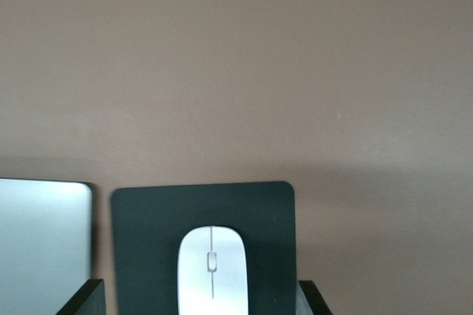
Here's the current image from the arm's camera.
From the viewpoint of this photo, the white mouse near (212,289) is 276 millimeters away.
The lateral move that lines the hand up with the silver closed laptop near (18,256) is 167 millimeters to the left.
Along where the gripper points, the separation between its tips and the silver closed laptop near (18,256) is 115 millimeters.
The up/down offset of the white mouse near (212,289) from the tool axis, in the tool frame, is 45 millimeters down.
